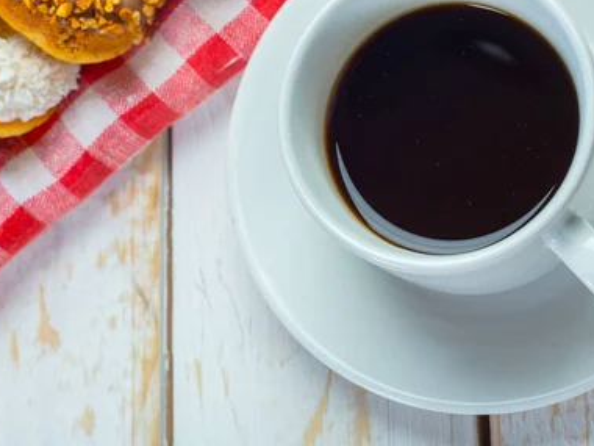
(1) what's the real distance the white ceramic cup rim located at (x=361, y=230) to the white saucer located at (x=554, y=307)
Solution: The distance separating the white ceramic cup rim located at (x=361, y=230) and the white saucer located at (x=554, y=307) is roughly 0.070 metres.
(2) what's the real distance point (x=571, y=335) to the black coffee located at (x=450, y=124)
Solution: The distance separating point (x=571, y=335) and the black coffee located at (x=450, y=124) is roughly 0.071 metres.
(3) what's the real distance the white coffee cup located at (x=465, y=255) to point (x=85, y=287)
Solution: The distance separating the white coffee cup located at (x=465, y=255) and point (x=85, y=287) is roughly 0.172 metres.
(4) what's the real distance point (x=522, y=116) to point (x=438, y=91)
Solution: The distance separating point (x=522, y=116) and point (x=438, y=91) is roughly 0.026 metres.
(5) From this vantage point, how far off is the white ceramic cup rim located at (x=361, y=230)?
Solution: Along the camera's viewing axis, the white ceramic cup rim located at (x=361, y=230) is 0.437 metres out.
